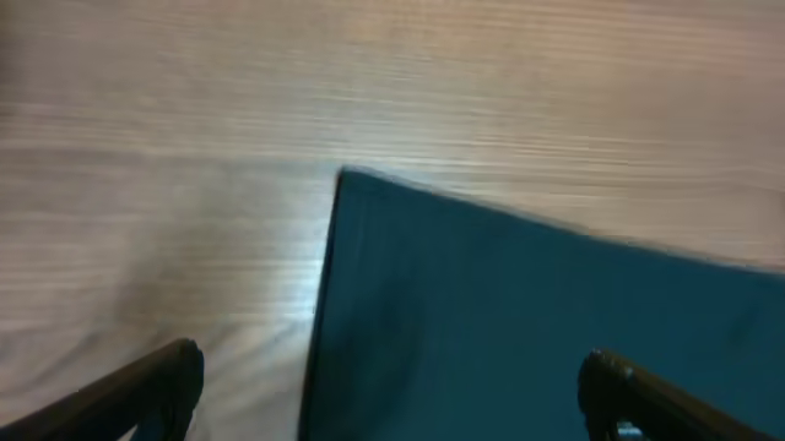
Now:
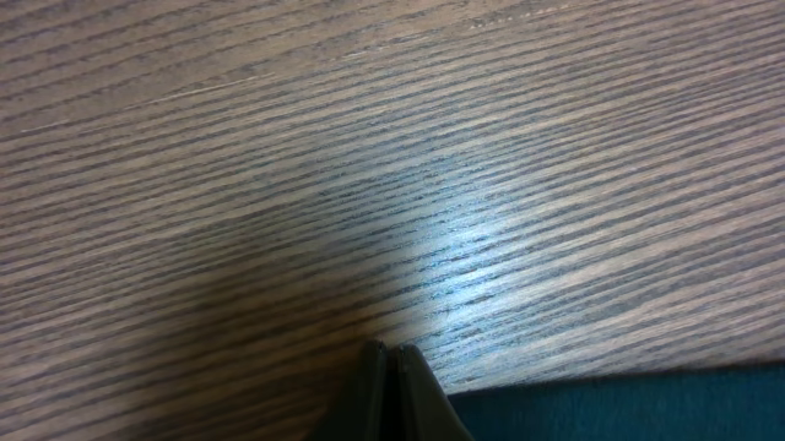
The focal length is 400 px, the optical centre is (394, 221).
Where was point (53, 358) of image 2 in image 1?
[250, 125]
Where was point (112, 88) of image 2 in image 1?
[297, 26]
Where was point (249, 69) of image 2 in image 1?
[358, 41]
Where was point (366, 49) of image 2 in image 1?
[408, 52]
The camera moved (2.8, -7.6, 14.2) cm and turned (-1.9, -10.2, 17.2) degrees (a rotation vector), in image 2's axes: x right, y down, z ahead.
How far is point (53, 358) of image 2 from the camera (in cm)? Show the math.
Match in image 1: (250, 125)
Lens distortion: small
With the camera's turn undone = (250, 125) rotated by (1.9, 10.2, -17.2) degrees = (302, 151)
Disparity in x = 302 - 53 = 249 px
Pixels from centre = 302 - 394 = -92 px
Depth = (focal length · move right - pixels from centre · move ahead) / disparity = (400 · 2.8 - (-92) · 14.2) / 249 = (1120 - (-1306.4)) / 249 = 2426.4 / 249 = 9.7 cm
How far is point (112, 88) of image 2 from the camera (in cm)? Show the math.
Match in image 1: (297, 26)
Lens distortion: small
With the camera's turn undone = (297, 26) rotated by (1.9, 10.2, -17.2) degrees = (315, 44)
Disparity in x = 315 - 112 = 203 px
Pixels from centre = 315 - 394 = -79 px
Depth = (focal length · move right - pixels from centre · move ahead) / disparity = (400 · 2.8 - (-79) · 14.2) / 203 = (1120 - (-1121.8)) / 203 = 2241.8 / 203 = 11.0 cm
